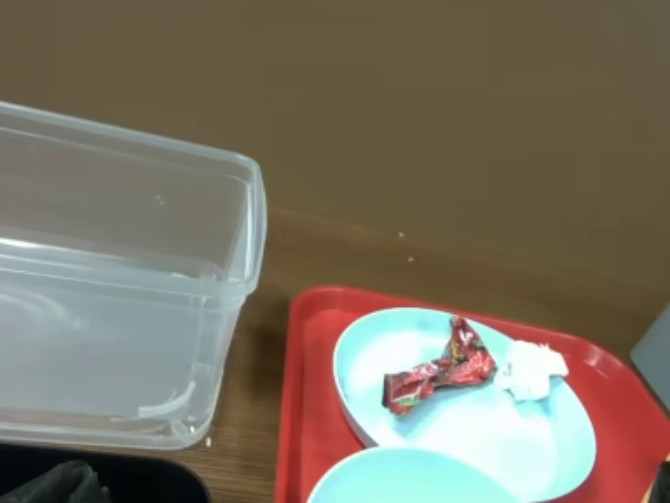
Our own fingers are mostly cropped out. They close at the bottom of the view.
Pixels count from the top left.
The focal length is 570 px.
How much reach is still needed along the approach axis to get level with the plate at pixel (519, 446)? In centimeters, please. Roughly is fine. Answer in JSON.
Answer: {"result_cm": 22}
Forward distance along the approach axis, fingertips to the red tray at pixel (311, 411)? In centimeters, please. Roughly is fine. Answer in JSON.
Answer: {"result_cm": 21}
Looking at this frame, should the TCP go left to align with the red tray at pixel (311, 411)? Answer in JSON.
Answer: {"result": true}
